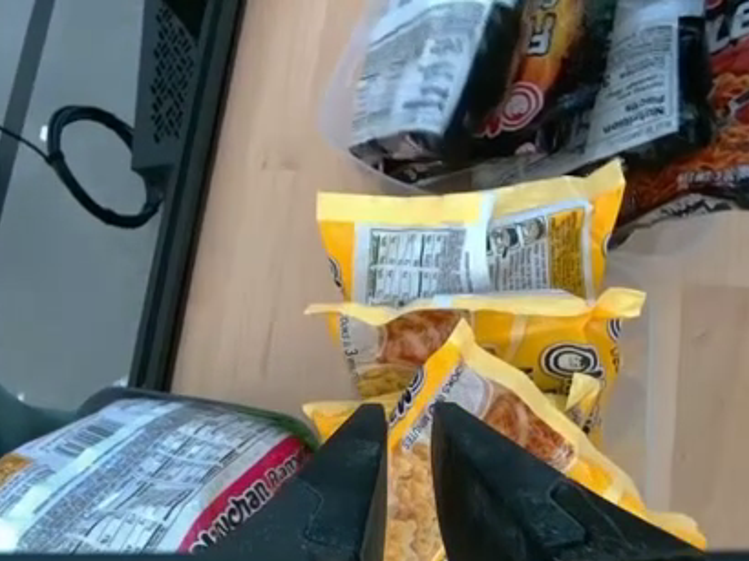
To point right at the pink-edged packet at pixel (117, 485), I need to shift 3.9 inches to the left and 2.8 inches down.
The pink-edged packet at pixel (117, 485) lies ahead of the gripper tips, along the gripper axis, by 3.5 inches.
